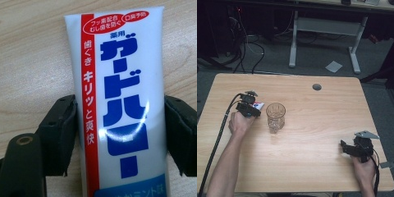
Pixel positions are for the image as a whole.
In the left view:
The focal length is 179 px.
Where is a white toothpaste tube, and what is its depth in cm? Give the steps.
Location: (120, 82)
Endpoints: (78, 106), (164, 101)
Size in pixels = √((164 − 78)² + (106 − 101)²) = 86 px
True size ≈ 3.8 cm
Distance from the camera = focal length × true size ÷ size in pixels = 179 × 3.8 ÷ 86 = 7.9 cm
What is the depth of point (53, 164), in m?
0.070
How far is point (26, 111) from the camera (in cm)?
11.3
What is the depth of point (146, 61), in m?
0.091
